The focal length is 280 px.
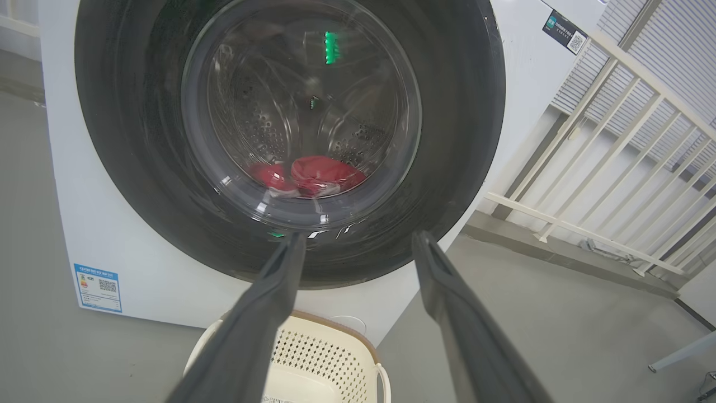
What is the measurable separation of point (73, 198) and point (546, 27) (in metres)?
0.66

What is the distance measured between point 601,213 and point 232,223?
2.07 metres

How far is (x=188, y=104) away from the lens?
0.33 metres

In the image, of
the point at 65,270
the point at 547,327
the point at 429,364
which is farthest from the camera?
the point at 547,327

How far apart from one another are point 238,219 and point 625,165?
6.545 ft

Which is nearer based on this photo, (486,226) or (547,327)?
(547,327)

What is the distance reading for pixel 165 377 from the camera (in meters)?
0.44

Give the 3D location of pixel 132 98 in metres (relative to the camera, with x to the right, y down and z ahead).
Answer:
(-0.247, -0.108, 0.285)

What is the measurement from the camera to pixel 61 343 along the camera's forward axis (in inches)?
16.34

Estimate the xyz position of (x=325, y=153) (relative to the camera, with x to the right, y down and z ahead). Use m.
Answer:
(-0.056, -0.075, 0.465)

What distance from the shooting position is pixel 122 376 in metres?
0.42

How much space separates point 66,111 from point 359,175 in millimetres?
391

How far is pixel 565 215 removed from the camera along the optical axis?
62.69 inches

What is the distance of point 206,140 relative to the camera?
0.36m

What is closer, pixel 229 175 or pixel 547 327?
pixel 229 175

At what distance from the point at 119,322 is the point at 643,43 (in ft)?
6.89

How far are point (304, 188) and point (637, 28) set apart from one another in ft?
5.43

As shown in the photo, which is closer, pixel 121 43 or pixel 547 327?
pixel 121 43

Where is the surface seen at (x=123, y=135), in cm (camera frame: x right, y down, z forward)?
(-26.5, -7.0, 29.5)

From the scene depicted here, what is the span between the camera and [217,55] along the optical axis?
322 mm

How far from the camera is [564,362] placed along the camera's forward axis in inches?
34.49

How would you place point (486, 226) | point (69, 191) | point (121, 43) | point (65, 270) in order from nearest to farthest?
point (121, 43), point (69, 191), point (65, 270), point (486, 226)

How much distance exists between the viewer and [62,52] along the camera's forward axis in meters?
0.27
